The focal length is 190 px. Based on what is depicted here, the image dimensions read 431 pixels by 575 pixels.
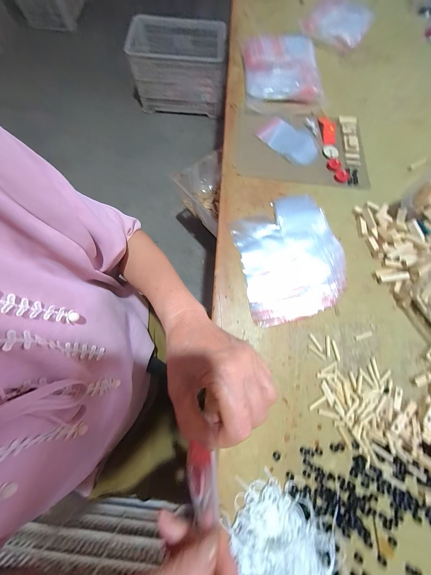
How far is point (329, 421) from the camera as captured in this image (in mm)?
277

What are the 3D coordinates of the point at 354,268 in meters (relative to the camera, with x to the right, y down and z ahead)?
(0.259, -0.036, 0.359)

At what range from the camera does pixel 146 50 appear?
1.324 m

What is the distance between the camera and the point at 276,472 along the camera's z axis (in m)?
0.258

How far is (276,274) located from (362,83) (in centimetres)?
64.9

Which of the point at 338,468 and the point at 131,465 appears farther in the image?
the point at 131,465

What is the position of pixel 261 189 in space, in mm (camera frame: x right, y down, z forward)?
(95, -204, 401)

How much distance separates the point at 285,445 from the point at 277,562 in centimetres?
10.4

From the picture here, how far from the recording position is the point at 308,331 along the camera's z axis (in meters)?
0.315

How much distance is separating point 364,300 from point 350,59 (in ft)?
2.440

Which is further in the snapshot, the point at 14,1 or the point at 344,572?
the point at 14,1

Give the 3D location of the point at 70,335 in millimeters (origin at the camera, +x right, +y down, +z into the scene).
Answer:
(-161, 53, 214)

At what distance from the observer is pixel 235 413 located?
14.7 centimetres

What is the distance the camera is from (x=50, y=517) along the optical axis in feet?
1.601

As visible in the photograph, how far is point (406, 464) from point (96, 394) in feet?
1.355

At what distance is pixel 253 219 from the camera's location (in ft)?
1.240

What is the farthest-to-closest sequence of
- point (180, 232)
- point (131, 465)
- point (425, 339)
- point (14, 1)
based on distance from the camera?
point (14, 1)
point (180, 232)
point (131, 465)
point (425, 339)

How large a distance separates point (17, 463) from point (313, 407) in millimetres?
342

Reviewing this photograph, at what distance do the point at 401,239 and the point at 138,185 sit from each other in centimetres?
139.7

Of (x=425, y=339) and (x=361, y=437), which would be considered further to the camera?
(x=425, y=339)

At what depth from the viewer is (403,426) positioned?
26.7 centimetres

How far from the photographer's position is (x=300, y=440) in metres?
0.271

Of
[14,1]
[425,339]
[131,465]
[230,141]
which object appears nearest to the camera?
[425,339]
